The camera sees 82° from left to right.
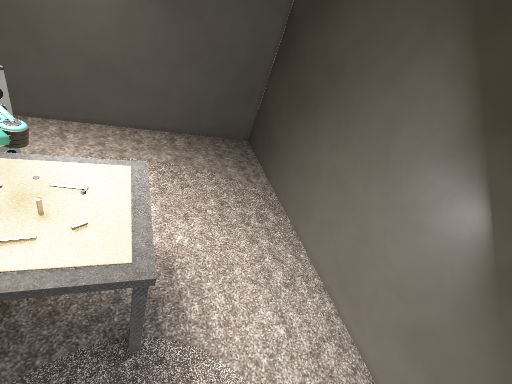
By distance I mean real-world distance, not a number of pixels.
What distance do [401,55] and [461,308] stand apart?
1.41 m

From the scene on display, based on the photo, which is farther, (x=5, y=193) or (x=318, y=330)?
(x=318, y=330)

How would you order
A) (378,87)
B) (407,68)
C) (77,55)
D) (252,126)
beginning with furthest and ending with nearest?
(252,126) → (77,55) → (378,87) → (407,68)

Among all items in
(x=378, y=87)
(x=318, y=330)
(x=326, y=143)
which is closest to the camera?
(x=378, y=87)

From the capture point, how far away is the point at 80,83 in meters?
2.78

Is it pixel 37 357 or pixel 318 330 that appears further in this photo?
pixel 318 330

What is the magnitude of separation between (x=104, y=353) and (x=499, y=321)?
188.0 cm

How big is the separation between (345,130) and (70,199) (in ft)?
5.85

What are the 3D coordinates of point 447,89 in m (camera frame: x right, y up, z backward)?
(0.972, 0.521, -1.486)

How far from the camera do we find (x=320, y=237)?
2.38 m

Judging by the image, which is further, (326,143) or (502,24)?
(326,143)

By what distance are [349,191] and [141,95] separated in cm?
229.9

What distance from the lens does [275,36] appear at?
3041mm

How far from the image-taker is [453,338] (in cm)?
142.6

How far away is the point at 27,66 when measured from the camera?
2.57 meters

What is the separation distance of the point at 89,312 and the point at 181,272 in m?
0.58

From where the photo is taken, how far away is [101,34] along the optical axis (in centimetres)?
257.7

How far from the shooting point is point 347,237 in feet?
6.90

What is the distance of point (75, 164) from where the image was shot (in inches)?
59.75

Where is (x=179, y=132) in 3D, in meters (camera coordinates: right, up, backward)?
(-0.898, 0.698, -3.434)

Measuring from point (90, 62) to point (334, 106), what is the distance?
88.05 inches

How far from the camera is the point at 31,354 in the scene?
1.44 metres

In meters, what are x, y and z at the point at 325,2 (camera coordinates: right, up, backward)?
(0.573, 1.563, -2.413)
